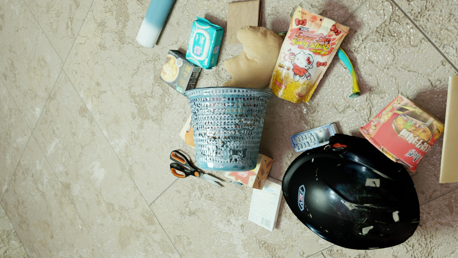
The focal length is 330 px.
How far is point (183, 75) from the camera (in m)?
1.012
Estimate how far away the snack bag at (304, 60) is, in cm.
77.8
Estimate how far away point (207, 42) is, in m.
0.930
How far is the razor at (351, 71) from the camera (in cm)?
76.0
